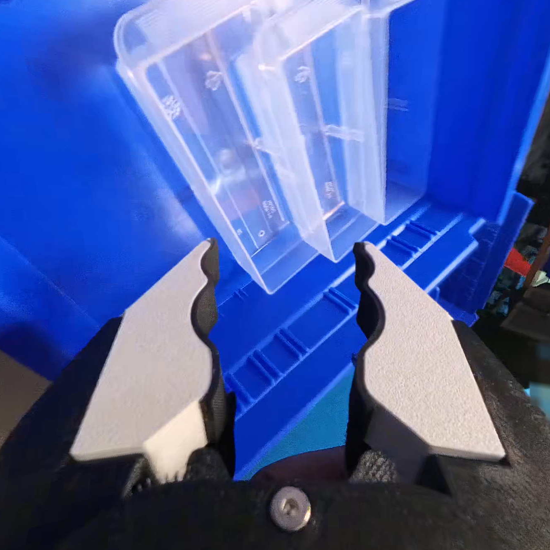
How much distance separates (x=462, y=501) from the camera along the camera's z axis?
0.176 ft

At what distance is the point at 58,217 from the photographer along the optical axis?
16.3 centimetres

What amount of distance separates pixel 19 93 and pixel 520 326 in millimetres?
1770

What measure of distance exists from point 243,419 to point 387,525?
0.163 m

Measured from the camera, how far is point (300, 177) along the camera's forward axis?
8.02 inches

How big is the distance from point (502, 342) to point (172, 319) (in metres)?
1.917

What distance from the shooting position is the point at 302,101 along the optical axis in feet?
0.698

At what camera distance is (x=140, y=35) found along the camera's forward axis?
0.125m

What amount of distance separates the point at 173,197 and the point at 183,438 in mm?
151

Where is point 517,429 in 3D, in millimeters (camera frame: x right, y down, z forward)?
(48, 31, 64)

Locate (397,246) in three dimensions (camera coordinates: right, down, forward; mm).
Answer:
(95, -22, 255)

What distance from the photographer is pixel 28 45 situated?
0.427 feet

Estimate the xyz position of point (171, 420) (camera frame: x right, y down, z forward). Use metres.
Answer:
(-0.020, 0.029, 0.067)

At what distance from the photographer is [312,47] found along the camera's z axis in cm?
19.8

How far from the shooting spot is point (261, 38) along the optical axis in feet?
0.482

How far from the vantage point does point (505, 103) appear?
0.664 ft
